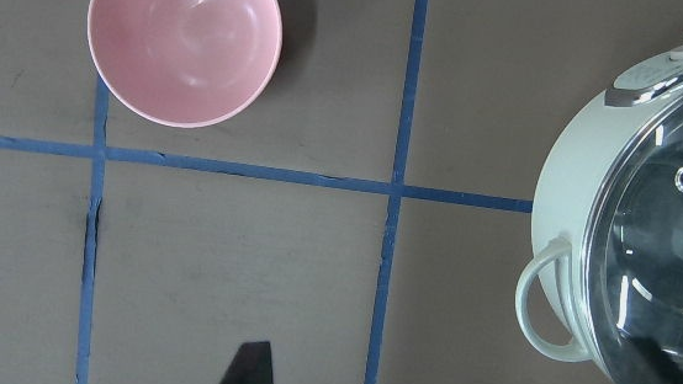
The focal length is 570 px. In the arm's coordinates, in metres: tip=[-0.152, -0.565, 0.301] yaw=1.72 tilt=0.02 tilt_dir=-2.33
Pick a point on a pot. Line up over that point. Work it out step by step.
Pot: at (567, 171)
Going straight down, the gripper lands at: (417, 185)
Gap right in the picture: about 0.098 m
Gap up in the picture: about 0.022 m
Picture right, in the arm's axes = (cos(yaw), sin(yaw)) = (cos(1.72), sin(1.72)) = (-0.149, 0.989)
Picture up, in the arm's axes = (-sin(yaw), cos(yaw)) = (-0.989, -0.149)
Move = gap right * picture right + gap up * picture up = 0.098 * (-0.149, 0.989) + 0.022 * (-0.989, -0.149) = (-0.036, 0.094) m
Goal = tip + move = (-0.152, -0.565) + (-0.036, 0.094) = (-0.188, -0.471) m
Length of the move = sqrt((-0.036)^2 + 0.094^2) = 0.101 m
Lined up before the move (within 0.02 m)? 0.101 >= 0.02, so no
